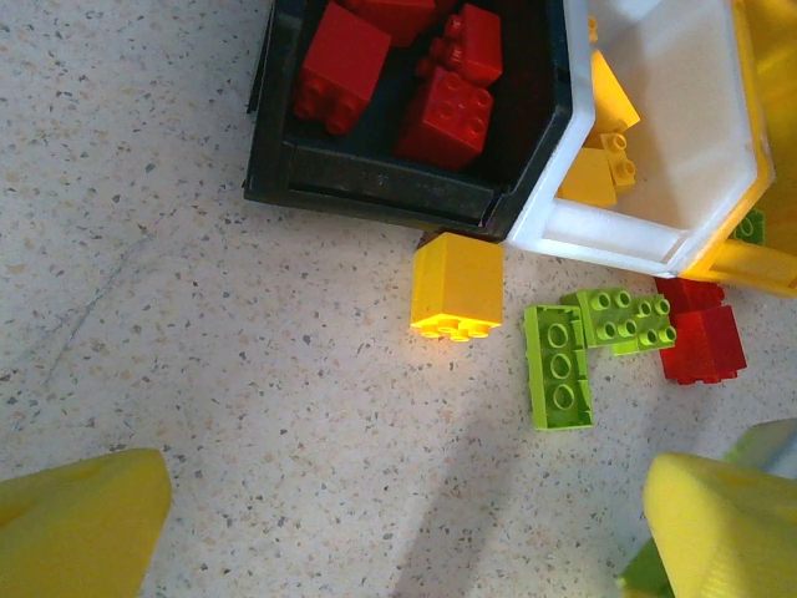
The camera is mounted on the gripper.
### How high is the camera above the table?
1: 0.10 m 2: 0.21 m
2

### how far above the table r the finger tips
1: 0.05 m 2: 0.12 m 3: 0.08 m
2

